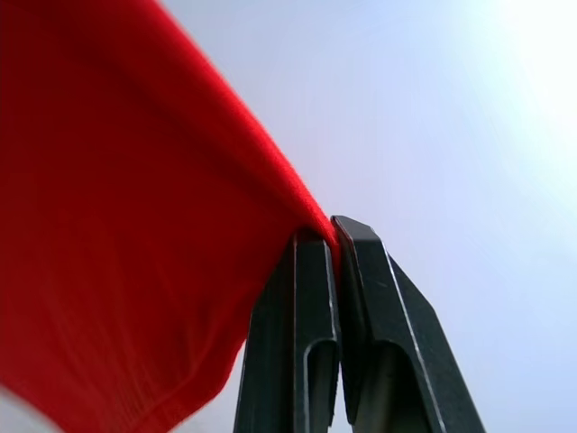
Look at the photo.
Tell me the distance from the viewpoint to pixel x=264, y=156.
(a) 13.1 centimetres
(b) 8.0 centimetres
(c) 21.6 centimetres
(b)
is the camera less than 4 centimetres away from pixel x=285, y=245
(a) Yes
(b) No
(b)
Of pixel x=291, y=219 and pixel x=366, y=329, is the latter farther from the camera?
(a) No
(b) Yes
(a)
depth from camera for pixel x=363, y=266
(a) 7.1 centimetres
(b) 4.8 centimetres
(a)
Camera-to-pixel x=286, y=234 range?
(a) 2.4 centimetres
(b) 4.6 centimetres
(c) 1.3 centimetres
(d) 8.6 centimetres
(d)
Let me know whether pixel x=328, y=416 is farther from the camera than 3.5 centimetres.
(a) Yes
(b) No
(a)
